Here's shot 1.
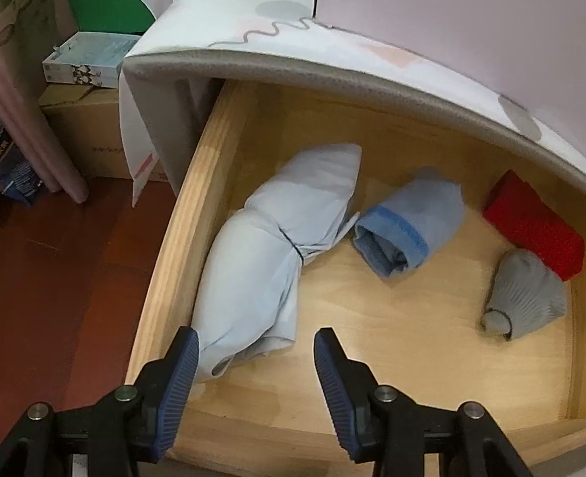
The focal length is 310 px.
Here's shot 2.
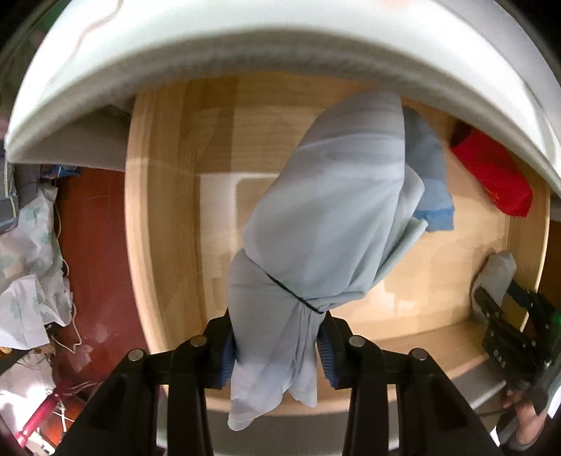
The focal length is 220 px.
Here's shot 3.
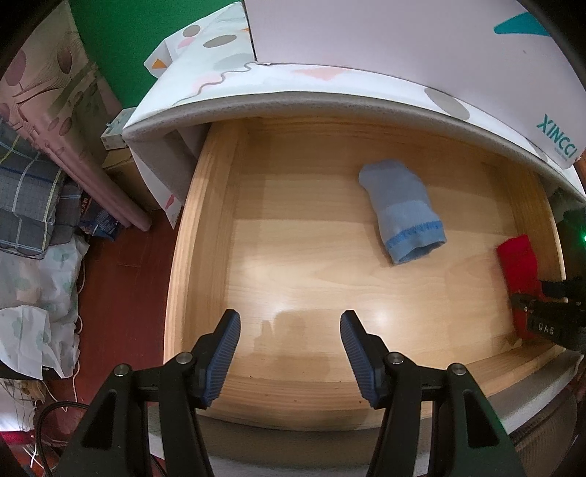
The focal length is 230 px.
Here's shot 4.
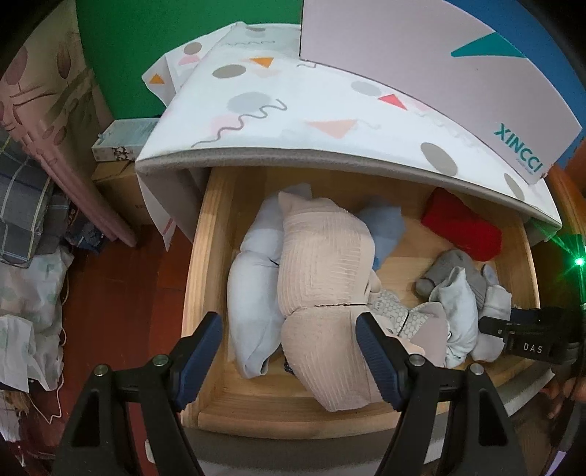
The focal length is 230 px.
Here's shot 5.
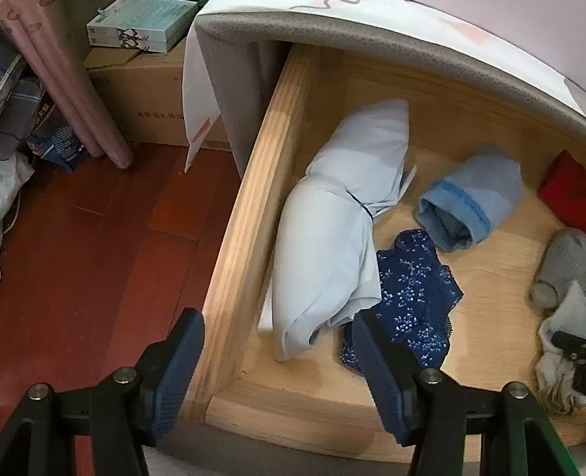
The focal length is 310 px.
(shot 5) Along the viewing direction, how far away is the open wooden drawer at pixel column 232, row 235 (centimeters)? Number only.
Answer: 14.7
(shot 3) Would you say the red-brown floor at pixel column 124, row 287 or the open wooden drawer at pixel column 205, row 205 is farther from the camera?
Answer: red-brown floor
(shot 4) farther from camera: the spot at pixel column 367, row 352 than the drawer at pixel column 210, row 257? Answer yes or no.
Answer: No
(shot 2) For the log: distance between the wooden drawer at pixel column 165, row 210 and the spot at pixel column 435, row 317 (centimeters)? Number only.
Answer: 24.1
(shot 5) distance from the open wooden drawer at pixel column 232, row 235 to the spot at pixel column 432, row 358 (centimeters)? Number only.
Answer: 13.8
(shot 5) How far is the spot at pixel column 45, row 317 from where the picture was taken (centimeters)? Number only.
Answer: 50.1
